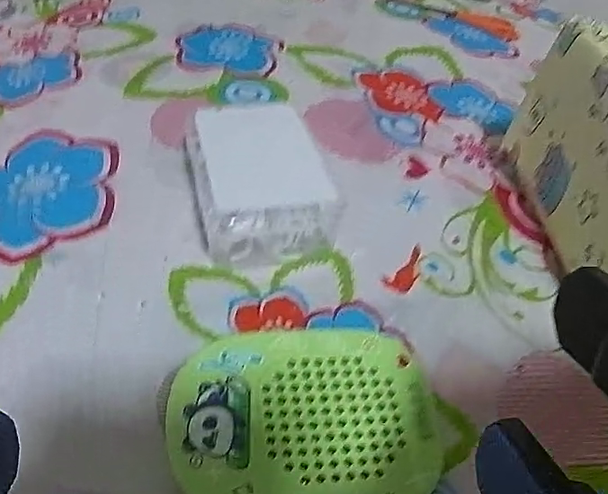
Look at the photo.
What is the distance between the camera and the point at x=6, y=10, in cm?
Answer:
39.7 centimeters
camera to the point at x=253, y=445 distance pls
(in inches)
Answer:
6.5 inches
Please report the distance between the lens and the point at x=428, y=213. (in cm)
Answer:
26.8 centimeters
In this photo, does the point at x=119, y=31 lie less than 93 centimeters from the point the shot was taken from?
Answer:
Yes
